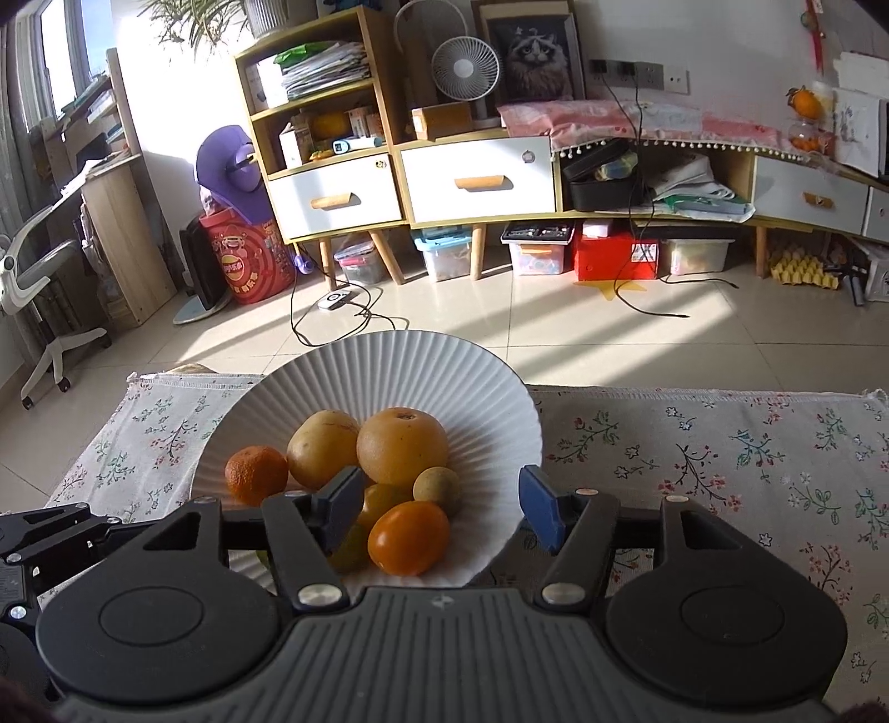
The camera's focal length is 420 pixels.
Question: Based on the image, is the orange fruit @ (x=399, y=442) less than 11 cm across?
Answer: Yes

Question: From the brown oval fruit @ (x=322, y=445) to the orange fruit @ (x=399, y=442): what is the 3D move in camera-relative left/right, up/down and forward/back?
Answer: Right by 4.4 cm, then up by 0.4 cm, then back by 1.1 cm

